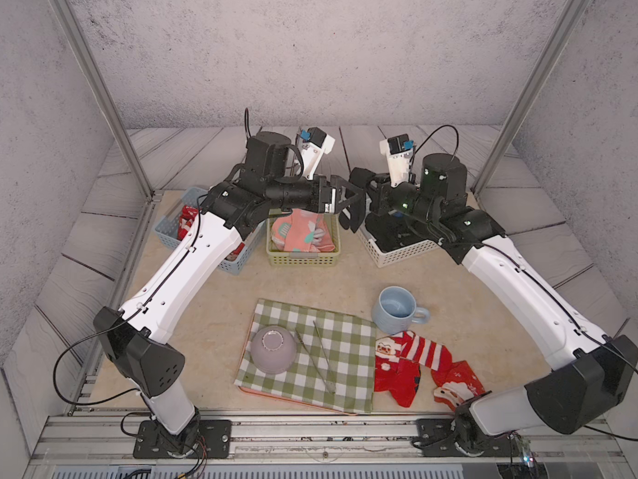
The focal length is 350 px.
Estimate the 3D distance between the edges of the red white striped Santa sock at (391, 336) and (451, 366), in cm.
15.5
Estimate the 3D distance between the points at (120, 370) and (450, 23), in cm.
100.6
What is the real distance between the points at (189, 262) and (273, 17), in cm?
67.5
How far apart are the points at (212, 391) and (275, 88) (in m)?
0.80
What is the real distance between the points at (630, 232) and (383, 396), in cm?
61.7
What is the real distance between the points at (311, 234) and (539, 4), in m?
0.79
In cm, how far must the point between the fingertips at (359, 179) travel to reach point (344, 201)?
15.3
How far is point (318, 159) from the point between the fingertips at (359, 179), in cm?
16.9
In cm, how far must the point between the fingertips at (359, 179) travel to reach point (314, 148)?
17.5
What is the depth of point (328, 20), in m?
0.85
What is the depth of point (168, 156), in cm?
115.8
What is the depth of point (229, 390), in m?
0.82
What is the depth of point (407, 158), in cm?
63.4
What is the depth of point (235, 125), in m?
1.09
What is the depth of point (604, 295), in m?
0.77
